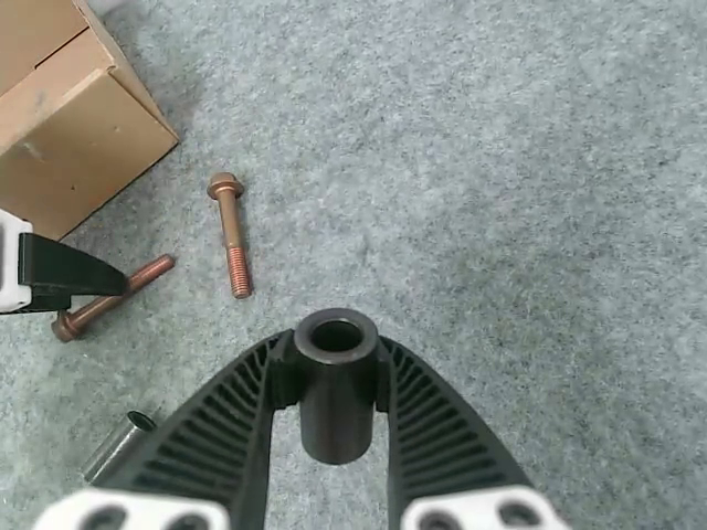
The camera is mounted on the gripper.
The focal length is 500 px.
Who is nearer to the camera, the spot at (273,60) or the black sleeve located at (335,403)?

black sleeve located at (335,403)

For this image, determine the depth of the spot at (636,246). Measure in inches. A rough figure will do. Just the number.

9

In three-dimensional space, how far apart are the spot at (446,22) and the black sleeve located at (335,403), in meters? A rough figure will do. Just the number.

0.27

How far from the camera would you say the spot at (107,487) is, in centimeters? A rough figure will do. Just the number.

8

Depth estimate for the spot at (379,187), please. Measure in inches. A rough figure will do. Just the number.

11

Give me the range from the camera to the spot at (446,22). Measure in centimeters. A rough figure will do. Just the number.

30

